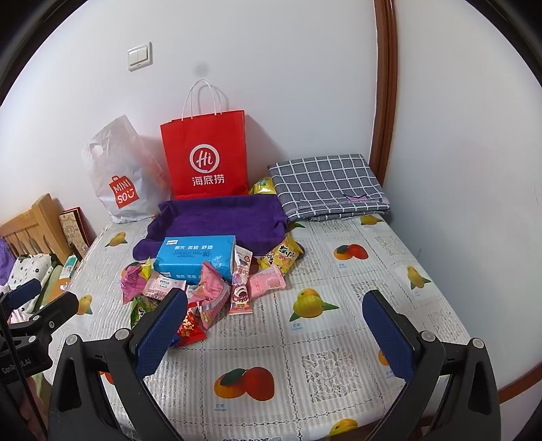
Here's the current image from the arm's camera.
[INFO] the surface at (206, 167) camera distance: 538 millimetres
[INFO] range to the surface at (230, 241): 393 millimetres
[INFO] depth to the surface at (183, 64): 424 millimetres
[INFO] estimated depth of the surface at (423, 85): 371 millimetres
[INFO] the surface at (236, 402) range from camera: 204 millimetres
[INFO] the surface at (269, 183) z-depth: 622 millimetres
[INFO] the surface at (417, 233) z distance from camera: 554 millimetres
